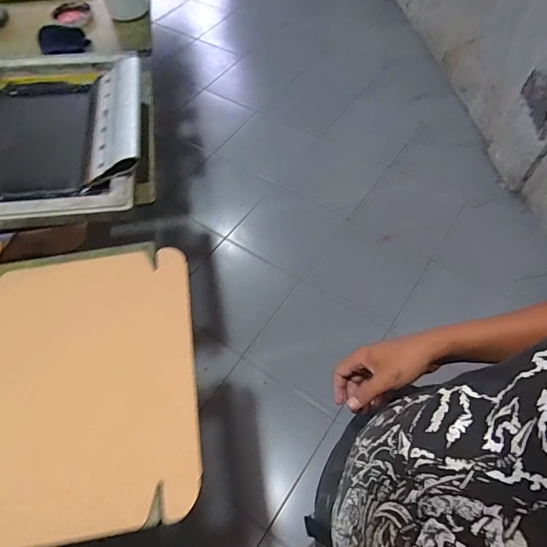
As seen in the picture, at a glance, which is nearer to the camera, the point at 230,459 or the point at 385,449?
the point at 385,449

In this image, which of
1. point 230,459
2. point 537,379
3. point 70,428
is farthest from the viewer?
point 230,459

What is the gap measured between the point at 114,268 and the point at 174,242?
1.143 meters

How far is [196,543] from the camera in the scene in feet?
3.753

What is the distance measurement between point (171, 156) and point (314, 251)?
0.891 metres

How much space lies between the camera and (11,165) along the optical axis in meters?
0.744

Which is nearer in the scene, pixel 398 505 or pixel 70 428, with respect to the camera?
pixel 398 505

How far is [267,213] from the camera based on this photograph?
1.884 meters

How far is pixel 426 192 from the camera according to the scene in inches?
73.58

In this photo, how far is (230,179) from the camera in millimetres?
2004

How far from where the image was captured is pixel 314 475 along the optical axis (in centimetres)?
133.3

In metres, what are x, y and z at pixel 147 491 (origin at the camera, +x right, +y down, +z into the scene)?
(-0.148, 0.256, 0.465)

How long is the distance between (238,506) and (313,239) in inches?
44.59

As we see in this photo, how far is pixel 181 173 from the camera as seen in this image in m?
2.112

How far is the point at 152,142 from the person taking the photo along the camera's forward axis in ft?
2.581

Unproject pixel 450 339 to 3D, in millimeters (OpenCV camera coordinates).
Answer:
(195, 73, 445)

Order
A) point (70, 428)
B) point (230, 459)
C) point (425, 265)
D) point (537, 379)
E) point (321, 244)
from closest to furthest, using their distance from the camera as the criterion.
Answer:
1. point (537, 379)
2. point (70, 428)
3. point (230, 459)
4. point (425, 265)
5. point (321, 244)

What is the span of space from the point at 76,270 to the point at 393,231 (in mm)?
1486

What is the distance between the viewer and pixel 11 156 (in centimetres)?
75.5

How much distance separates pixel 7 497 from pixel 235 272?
4.194 ft

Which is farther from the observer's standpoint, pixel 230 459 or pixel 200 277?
pixel 200 277

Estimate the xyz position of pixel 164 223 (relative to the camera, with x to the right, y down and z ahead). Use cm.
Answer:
(-47.1, -21.6, 173.6)

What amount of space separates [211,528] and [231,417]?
0.344m
